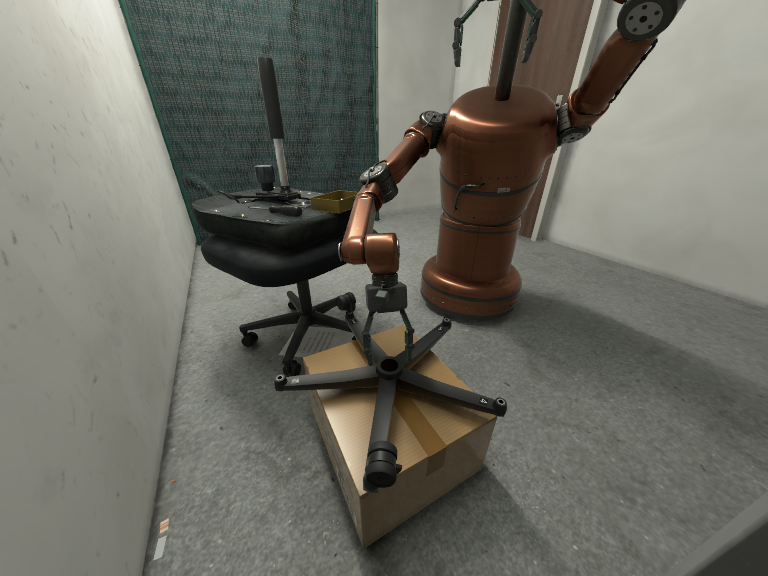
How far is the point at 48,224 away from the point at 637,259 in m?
2.812

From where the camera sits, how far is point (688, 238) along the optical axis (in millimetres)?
1701

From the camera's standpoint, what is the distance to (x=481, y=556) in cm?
60.7

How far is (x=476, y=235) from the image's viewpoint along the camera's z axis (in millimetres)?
1233

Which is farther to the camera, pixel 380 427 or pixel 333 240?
pixel 333 240

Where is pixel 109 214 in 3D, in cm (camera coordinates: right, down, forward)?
(-83.9, -22.5, 85.1)

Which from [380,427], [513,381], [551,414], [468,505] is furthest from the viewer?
[513,381]

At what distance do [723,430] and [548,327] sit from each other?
0.600 metres

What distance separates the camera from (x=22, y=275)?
0.464 meters

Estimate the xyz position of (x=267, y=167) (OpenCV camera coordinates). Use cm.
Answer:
(-43.3, -44.8, 103.5)

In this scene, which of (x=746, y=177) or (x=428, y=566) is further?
(x=746, y=177)

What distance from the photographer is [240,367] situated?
43.35 inches

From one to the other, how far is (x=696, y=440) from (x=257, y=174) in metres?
1.687

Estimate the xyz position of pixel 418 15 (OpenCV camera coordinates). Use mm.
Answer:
(318, -2510, 2564)

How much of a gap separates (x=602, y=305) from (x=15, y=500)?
204.4cm

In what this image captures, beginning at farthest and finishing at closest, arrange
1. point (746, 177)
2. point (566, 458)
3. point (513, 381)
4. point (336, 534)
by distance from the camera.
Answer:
point (746, 177), point (513, 381), point (566, 458), point (336, 534)

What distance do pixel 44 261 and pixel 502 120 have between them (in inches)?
47.19

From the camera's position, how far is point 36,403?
429 millimetres

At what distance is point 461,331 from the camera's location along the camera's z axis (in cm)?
131.2

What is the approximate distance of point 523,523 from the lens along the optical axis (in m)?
0.659

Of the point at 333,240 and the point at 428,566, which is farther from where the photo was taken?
the point at 333,240

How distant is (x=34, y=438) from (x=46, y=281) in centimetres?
27.9

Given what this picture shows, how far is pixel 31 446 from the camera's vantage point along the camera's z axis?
15.85 inches
